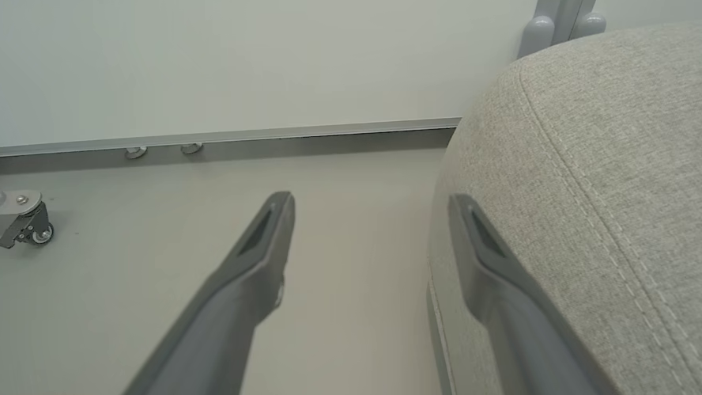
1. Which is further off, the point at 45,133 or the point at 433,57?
point at 45,133
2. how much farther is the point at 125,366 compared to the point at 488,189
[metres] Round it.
0.23
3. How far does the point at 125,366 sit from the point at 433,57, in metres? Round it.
0.55
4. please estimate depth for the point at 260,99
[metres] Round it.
0.57
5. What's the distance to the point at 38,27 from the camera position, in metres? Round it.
0.48
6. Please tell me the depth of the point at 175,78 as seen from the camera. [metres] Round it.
0.54
